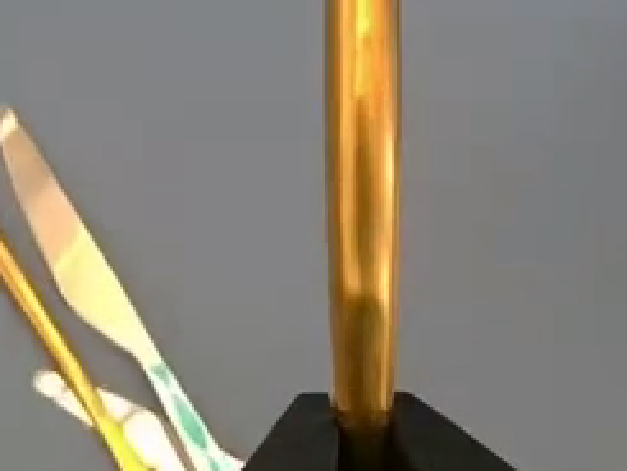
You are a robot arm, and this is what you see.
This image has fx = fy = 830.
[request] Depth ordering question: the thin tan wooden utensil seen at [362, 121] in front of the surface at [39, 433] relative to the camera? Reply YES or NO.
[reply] YES
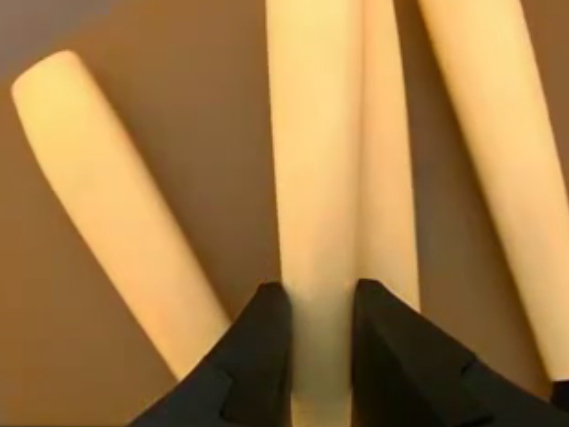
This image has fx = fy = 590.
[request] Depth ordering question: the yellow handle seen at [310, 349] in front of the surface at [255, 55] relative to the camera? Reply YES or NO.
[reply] YES
